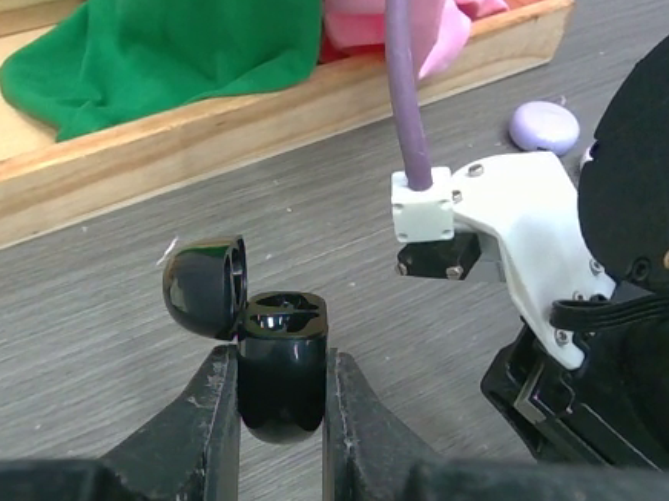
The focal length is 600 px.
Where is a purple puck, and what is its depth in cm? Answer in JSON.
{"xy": [542, 124], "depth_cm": 42.8}
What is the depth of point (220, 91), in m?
0.376
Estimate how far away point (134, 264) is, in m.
0.359
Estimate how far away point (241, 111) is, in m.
0.377
